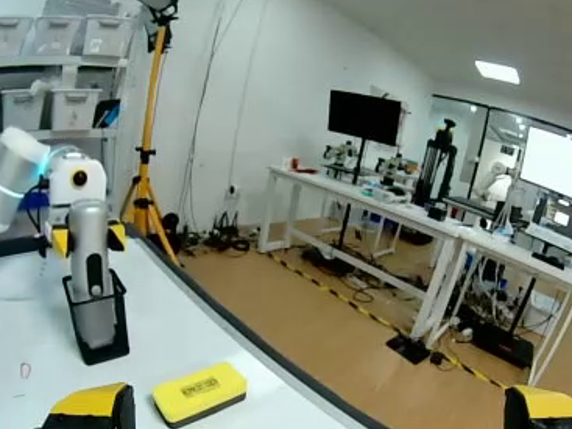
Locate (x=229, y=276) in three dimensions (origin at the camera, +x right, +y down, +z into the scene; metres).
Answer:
(-0.407, 0.440, 2.307)

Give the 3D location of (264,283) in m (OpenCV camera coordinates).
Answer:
(-0.159, 0.484, 2.300)

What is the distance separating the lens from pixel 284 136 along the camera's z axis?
3.384 meters

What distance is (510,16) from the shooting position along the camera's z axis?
215.3 cm

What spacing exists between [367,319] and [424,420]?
875mm

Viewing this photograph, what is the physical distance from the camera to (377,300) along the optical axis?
228.0cm

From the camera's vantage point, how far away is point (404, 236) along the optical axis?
13.406ft

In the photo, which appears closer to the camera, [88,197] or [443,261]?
[88,197]

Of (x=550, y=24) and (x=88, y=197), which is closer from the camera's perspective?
(x=88, y=197)

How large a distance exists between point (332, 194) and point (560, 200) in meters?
1.492

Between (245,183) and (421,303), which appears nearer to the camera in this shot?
(421,303)

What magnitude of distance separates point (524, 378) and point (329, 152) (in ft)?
8.343

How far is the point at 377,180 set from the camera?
2525 mm

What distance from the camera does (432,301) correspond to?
1733mm

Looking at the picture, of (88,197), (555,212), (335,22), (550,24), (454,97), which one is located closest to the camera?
(88,197)

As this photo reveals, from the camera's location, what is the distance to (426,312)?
5.759ft

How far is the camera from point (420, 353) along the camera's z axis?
65.99 inches

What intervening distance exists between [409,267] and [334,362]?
183.0 cm

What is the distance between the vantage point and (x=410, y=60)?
469.5cm

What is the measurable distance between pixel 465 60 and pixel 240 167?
137.53 inches

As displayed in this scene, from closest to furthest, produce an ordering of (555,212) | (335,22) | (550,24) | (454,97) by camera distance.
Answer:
1. (555,212)
2. (550,24)
3. (335,22)
4. (454,97)

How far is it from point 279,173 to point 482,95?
14.918ft

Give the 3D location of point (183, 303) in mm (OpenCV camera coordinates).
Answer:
(-180, 149, 534)
